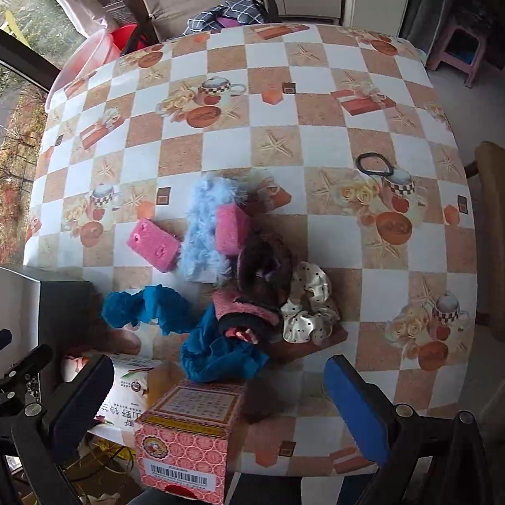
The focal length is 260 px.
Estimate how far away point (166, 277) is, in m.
0.325
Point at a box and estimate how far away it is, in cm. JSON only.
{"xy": [186, 446], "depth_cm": 16.0}
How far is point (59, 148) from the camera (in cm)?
38.4
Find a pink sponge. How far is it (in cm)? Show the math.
Position in the image: (158, 247)
Endpoints: (145, 259), (164, 231)
Apparent span = √((164 − 145)² + (259 − 231)²) = 34 px
True span ≈ 4.2 cm
Depth = focal length × true span ÷ apparent span = 260 × 4.2 ÷ 34 = 32.1 cm
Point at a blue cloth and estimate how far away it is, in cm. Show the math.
Position in the image: (211, 357)
Endpoints: (191, 332), (239, 377)
Apparent span = √((239 − 191)² + (377 − 332)²) = 66 px
True span ≈ 7.3 cm
Depth = focal length × true span ÷ apparent span = 260 × 7.3 ÷ 66 = 28.8 cm
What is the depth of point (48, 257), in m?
0.387
